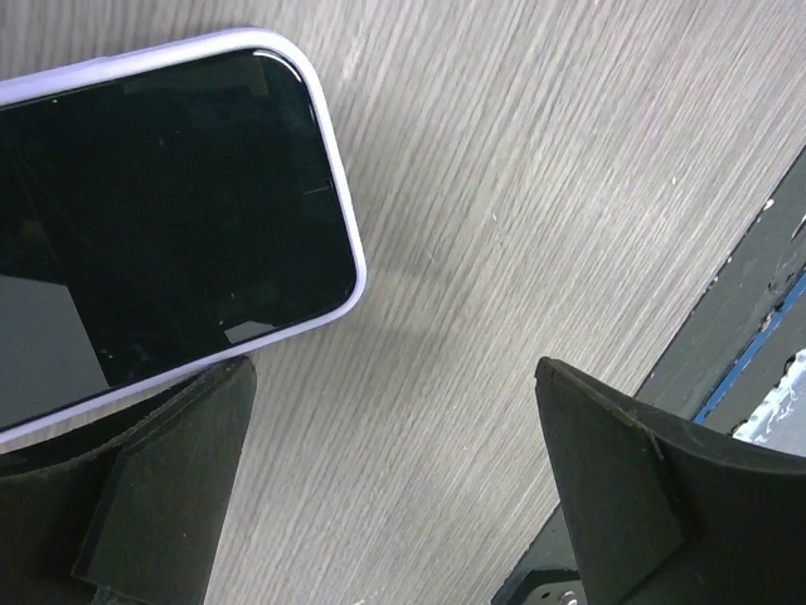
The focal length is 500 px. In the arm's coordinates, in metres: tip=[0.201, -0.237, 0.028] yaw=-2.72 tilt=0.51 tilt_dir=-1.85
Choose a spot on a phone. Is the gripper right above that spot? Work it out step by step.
Phone: at (180, 232)
Where the gripper would land: (374, 335)
Offset right in the picture ≈ -0.051 m
Offset up in the picture ≈ 0.046 m
Picture right, in the arm's axes = (cos(yaw), sin(yaw)) = (cos(-2.72), sin(-2.72)) = (-0.912, -0.409)
Picture up, in the arm's axes = (-sin(yaw), cos(yaw)) = (0.409, -0.912)
Move = offset right × picture right + offset up × picture up = -0.051 × (-0.912, -0.409) + 0.046 × (0.409, -0.912) = (0.065, -0.021) m
New position = tip + move = (0.201, -0.237) + (0.065, -0.021) = (0.266, -0.258) m
Distance to move = √(0.065² + (-0.021)²) = 0.068 m
Lined up (within 0.02 m)? 0.068 ≥ 0.02, so no
